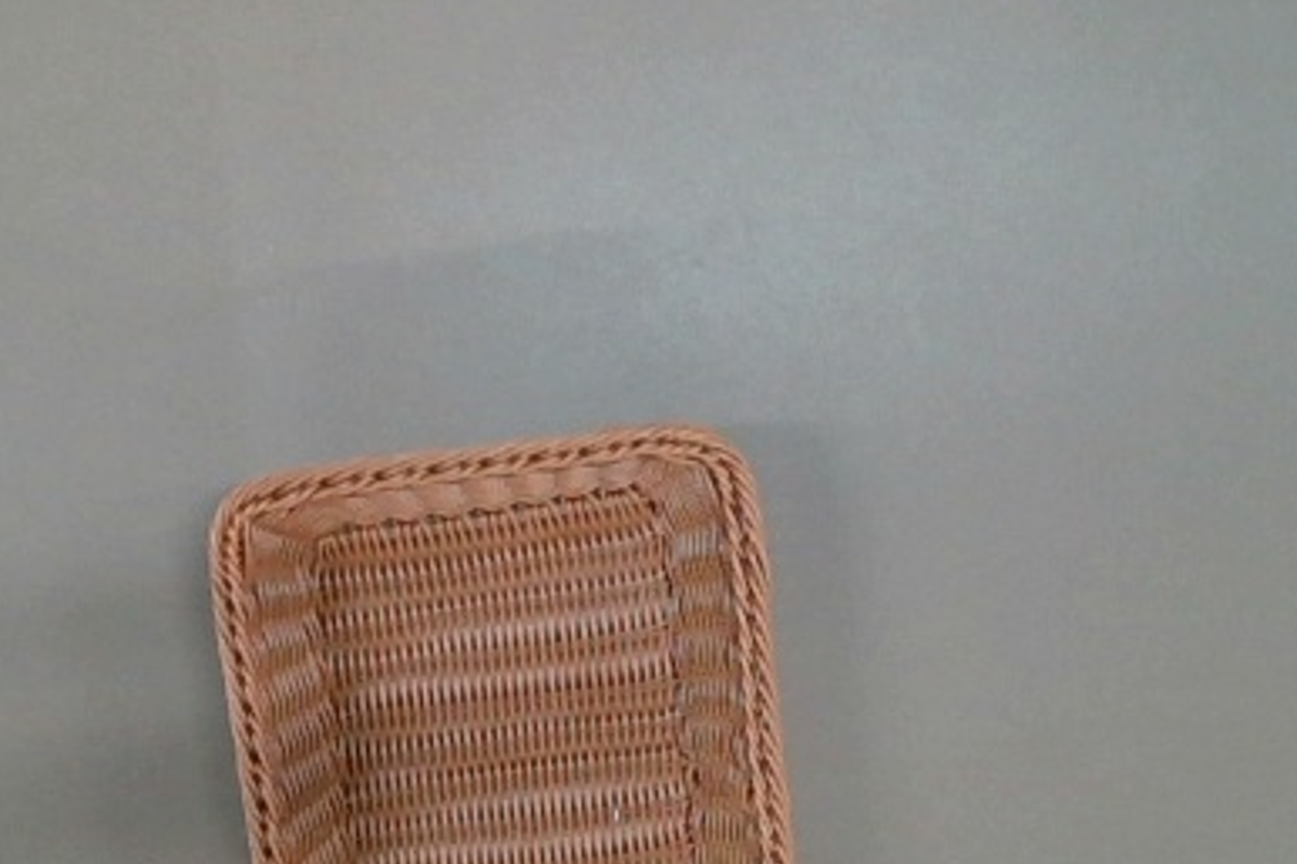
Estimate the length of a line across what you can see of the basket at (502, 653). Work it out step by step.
Actual span ≈ 24.1 cm
Edges: (254, 841), (781, 778)
Span in the image = √((781 - 254)² + (841 - 778)²) = 531 px
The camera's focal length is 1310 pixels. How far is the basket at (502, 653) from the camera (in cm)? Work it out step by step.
Depth = focal length × actual span / span in the image = 1310 × 24.1 / 531 = 59.5 cm
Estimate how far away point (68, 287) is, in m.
0.627
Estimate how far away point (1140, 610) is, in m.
0.634
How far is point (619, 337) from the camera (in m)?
0.626
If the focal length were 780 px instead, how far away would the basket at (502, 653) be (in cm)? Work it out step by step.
Depth = focal length × actual span / span in the image = 780 × 24.1 / 531 = 35.4 cm
